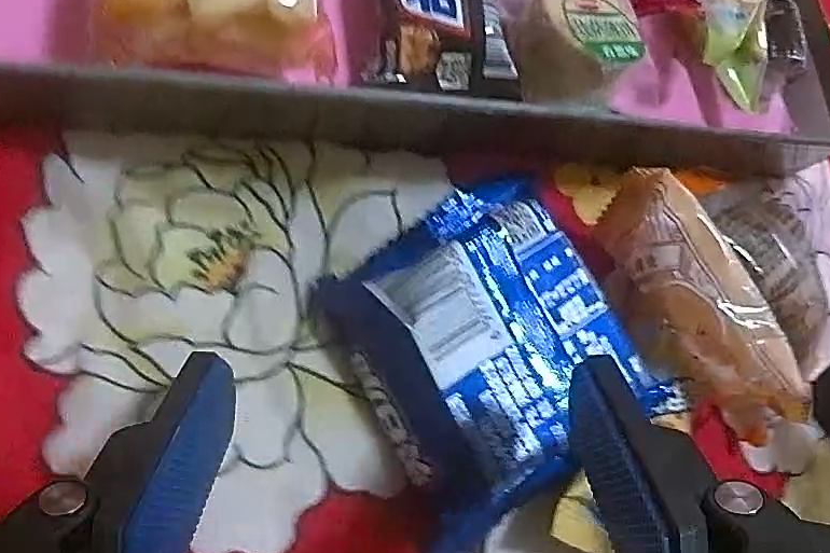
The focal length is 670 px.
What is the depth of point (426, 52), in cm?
15.8
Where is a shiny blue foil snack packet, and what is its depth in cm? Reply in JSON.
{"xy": [466, 328], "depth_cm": 13.9}
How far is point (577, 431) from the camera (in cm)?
11.2
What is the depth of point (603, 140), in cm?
16.4
